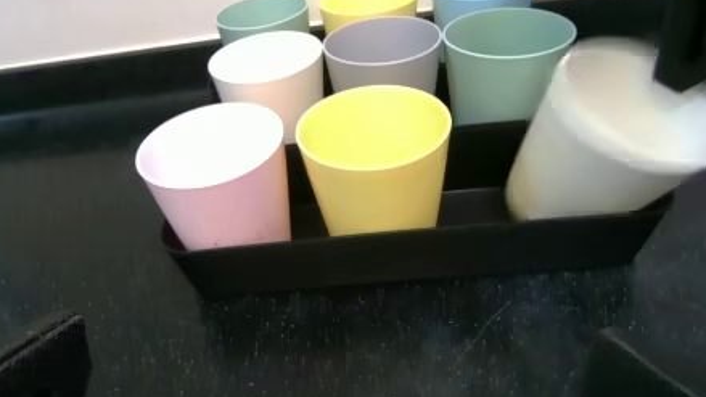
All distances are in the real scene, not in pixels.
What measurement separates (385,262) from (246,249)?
2.93 inches

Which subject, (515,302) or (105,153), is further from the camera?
(105,153)

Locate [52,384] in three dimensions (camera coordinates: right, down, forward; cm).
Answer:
(-4.9, 3.1, 8.1)

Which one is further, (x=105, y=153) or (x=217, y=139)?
(x=105, y=153)

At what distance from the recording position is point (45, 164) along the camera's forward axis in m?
0.440

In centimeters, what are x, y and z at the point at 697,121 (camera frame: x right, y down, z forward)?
(15.1, -3.4, 24.0)

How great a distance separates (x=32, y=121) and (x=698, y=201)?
0.577 m

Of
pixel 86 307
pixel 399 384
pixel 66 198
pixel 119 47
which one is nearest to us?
pixel 399 384

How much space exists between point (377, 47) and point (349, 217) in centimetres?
16.8

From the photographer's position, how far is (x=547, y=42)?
371mm

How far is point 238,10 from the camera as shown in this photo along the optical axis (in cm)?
45.3

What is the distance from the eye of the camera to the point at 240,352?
0.881 feet

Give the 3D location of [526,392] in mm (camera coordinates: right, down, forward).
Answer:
(77, 87, 240)

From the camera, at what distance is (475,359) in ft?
0.841

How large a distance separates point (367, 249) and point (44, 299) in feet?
0.678

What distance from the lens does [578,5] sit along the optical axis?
51.2cm

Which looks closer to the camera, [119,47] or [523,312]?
[523,312]

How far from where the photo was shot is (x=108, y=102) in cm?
53.0

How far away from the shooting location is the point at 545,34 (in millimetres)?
368

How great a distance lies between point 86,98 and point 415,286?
43.0cm

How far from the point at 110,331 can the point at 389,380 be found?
15.9cm

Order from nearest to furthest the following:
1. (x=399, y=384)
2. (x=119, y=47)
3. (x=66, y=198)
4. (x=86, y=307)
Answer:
(x=399, y=384) → (x=86, y=307) → (x=66, y=198) → (x=119, y=47)

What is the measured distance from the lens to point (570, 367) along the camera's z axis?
250mm
